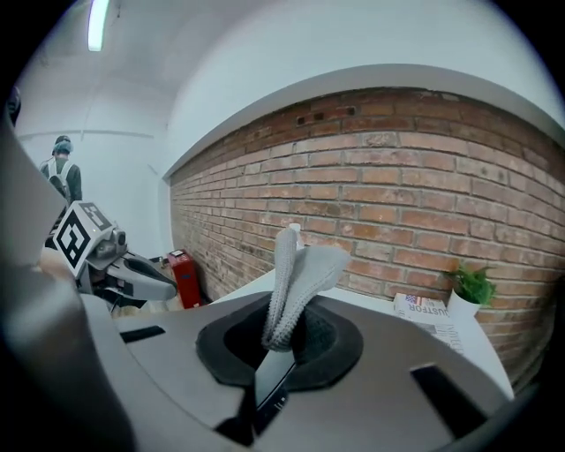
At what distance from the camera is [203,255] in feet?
3.54

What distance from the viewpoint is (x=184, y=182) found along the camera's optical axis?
1279mm

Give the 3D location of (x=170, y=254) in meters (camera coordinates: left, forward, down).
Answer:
(1.118, 1.064, 0.284)

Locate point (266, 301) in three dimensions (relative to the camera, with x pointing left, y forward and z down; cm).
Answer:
(1.2, 7.9, 4.9)

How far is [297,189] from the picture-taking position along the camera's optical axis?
0.50 metres

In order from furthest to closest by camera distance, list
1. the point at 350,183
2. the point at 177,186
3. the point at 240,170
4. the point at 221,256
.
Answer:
the point at 177,186 → the point at 221,256 → the point at 240,170 → the point at 350,183

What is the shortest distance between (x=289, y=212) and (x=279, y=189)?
0.355 feet

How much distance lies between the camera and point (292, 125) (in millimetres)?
477

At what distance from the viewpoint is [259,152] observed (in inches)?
23.16

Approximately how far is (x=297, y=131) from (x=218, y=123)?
42.0 cm

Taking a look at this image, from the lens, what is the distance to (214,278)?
101.2 cm

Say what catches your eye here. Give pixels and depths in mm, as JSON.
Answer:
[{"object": "grey knitted cloth", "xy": [296, 274], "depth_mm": 100}]

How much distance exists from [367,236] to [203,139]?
1.00 meters

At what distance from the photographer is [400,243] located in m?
0.32

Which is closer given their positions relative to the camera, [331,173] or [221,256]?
[331,173]

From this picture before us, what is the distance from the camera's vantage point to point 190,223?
1213 millimetres

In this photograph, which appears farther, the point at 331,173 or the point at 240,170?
the point at 240,170

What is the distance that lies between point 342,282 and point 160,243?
270.7cm
